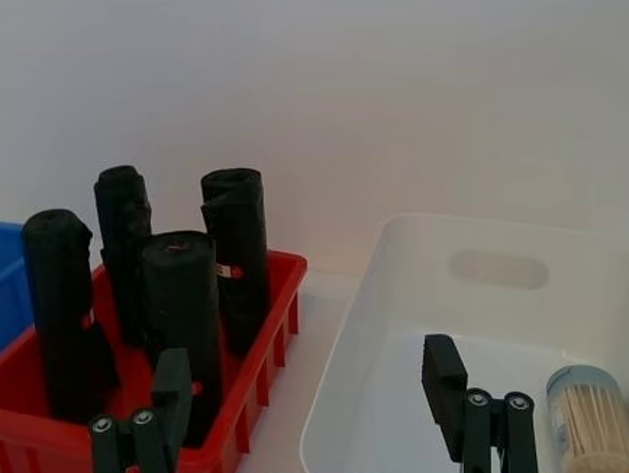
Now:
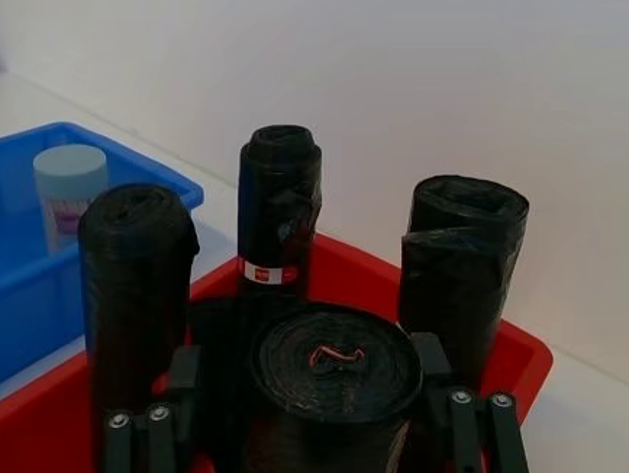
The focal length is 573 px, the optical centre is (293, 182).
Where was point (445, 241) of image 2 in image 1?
[222, 201]
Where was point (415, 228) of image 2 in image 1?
[206, 200]
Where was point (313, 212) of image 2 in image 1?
[148, 213]
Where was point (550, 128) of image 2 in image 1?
[278, 135]
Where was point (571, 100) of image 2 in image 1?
[285, 116]
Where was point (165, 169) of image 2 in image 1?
hidden
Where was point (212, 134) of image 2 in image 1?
[48, 198]
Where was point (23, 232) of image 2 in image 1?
out of view
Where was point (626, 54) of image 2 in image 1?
[304, 85]
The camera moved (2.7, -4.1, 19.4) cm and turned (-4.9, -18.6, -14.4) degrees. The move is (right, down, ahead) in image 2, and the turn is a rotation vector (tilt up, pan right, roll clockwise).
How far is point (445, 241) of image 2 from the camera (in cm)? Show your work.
Match in image 1: (222, 201)
Lens distortion: small
With the camera's turn undone = (222, 201) rotated by (4.9, 18.6, 14.4) degrees = (412, 157)
Shift in y = 157 - 241 = -84 px
Pixels from centre = 157 - 182 = -25 px
Depth = (focal length * move down - pixels from centre * move ahead) / shift = (573 * (-4.1) - (-25) * 19.4) / (-84) = (-2349.3 - (-485)) / (-84) = -1864.3 / (-84) = 22.2 cm
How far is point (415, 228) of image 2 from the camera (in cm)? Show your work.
Match in image 1: (206, 200)
Lens distortion: small
With the camera's turn undone = (206, 200) rotated by (4.9, 18.6, 14.4) degrees = (396, 152)
Shift in y = 152 - 228 = -76 px
Pixels from centre = 152 - 182 = -30 px
Depth = (focal length * move down - pixels from centre * move ahead) / shift = (573 * (-4.1) - (-30) * 19.4) / (-76) = (-2349.3 - (-582)) / (-76) = -1767.3 / (-76) = 23.3 cm
